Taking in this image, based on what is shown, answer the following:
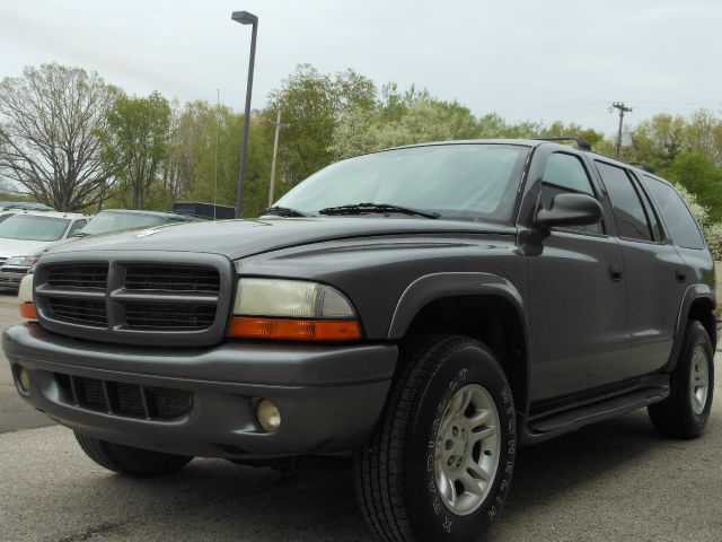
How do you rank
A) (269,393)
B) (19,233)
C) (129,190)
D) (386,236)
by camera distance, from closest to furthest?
(269,393)
(386,236)
(19,233)
(129,190)

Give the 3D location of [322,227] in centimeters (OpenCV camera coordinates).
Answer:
(-14, -16, 304)

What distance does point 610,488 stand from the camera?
4.17 meters

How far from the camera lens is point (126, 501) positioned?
3.69m

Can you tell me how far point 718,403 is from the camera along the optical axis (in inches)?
271

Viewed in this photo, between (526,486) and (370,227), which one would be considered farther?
(526,486)

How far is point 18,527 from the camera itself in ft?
10.7

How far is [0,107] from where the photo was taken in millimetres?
48125

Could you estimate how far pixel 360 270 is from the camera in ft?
9.09

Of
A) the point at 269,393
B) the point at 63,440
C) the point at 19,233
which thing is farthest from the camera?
the point at 19,233

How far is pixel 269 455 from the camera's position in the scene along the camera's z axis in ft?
8.89

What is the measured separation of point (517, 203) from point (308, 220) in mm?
1043

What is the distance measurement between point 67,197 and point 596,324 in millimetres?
51266

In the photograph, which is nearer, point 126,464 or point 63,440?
point 126,464

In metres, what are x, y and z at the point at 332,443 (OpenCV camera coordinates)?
(-0.09, 0.56, 2.69)

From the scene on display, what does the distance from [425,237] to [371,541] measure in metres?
1.20

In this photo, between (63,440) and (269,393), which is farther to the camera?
(63,440)

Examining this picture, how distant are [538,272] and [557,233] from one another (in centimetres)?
36

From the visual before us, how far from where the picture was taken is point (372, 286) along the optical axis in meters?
2.78

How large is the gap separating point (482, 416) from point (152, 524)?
142 cm

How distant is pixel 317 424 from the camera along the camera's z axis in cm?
264

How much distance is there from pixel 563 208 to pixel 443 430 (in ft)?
4.03

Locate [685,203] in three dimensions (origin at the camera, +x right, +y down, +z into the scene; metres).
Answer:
(2.39, -0.50, 6.10)
